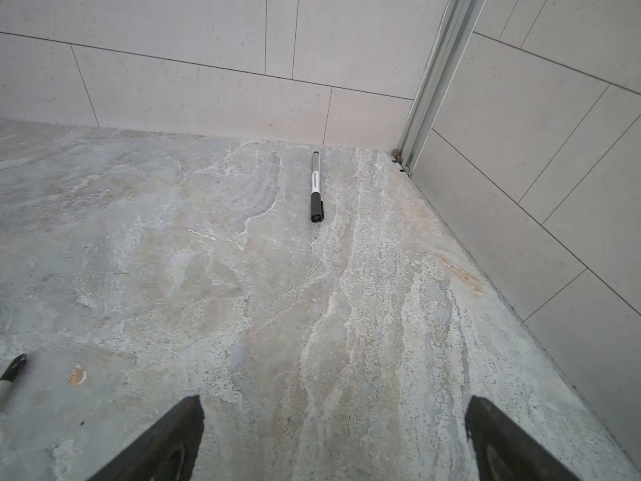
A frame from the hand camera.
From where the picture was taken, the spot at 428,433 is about 16.0 centimeters away.
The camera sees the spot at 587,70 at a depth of 22.5 centimeters.
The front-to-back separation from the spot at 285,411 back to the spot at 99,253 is 6.4 centimeters.
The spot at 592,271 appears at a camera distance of 22.3 centimeters.
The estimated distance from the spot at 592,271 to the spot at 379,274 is 18.8 centimeters.
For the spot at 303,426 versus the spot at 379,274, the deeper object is the spot at 379,274.
